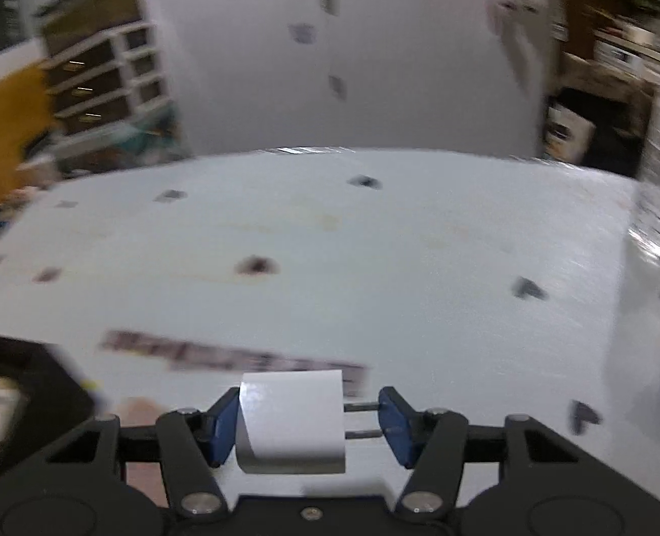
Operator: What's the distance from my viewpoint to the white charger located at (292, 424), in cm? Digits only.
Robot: 10.9
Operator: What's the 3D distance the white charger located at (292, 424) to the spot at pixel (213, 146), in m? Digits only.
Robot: 1.170
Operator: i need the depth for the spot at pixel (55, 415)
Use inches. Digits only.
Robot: 6.8
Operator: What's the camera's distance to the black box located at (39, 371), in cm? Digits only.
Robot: 16.5
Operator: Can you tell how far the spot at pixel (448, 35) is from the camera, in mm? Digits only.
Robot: 782
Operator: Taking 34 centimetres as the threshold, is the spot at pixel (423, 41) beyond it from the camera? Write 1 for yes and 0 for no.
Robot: 1
